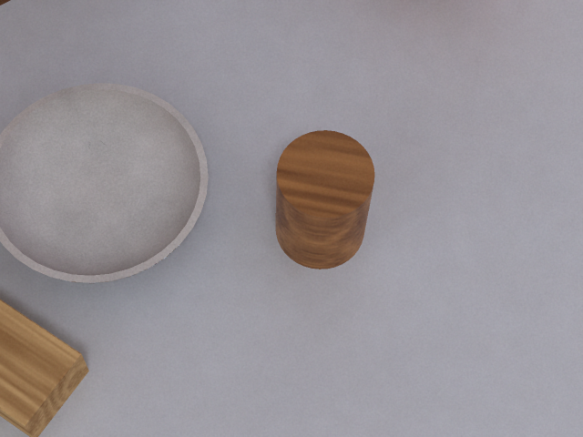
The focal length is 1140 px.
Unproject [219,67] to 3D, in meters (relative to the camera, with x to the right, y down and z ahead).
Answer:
(-0.032, -0.066, 0.500)

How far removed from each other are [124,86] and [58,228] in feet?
0.210

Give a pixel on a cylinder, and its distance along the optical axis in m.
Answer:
(322, 198), 0.420 m

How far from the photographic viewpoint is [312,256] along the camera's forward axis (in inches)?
17.70

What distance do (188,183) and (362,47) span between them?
10.5cm

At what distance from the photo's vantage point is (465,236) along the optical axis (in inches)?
18.44

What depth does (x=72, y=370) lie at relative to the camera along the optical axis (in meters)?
0.423

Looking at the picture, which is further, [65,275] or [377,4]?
[377,4]

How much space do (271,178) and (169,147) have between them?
0.144 feet

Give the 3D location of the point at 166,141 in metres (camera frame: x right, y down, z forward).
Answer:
(-0.052, -0.032, 0.472)

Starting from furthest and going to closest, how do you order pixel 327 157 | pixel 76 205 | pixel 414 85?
pixel 414 85
pixel 76 205
pixel 327 157

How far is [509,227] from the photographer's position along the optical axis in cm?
47.1

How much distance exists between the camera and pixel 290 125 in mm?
489

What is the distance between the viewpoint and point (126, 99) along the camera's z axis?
1.547ft

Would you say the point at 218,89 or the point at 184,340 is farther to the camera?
the point at 218,89

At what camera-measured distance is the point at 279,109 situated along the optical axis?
49.2cm

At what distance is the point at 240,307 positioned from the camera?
453 millimetres

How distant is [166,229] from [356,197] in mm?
84
